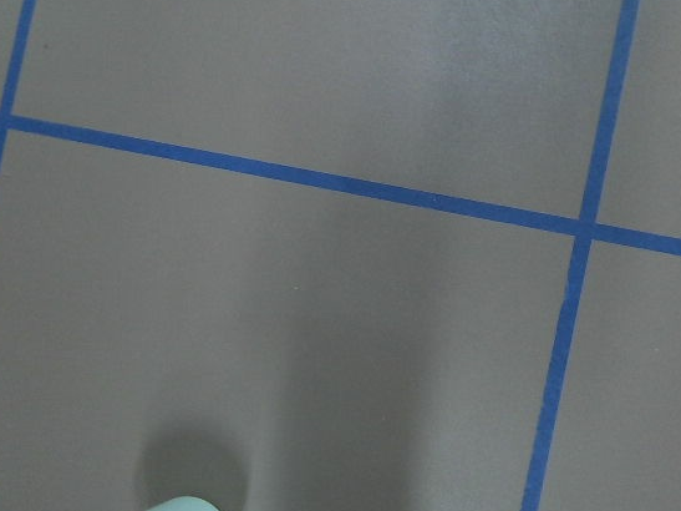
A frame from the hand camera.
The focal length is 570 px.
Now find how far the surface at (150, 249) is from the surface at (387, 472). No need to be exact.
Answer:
Best guess: 21 cm.
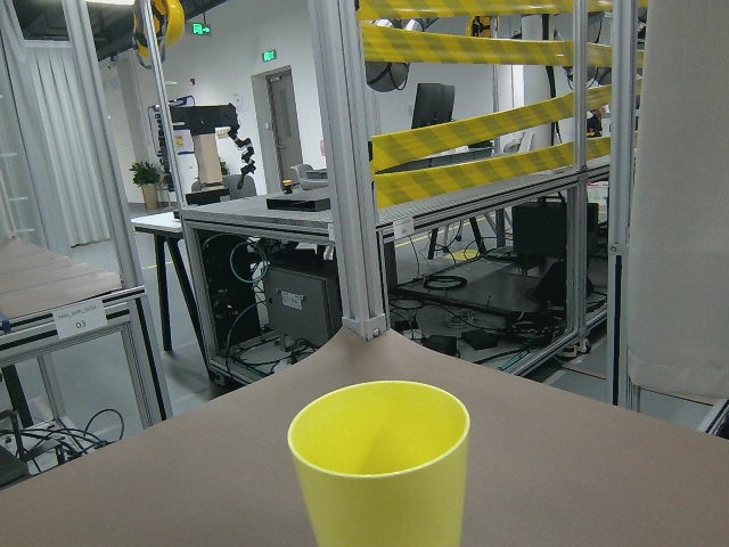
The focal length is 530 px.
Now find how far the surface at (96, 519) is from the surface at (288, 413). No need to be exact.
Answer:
Best guess: 16 cm.
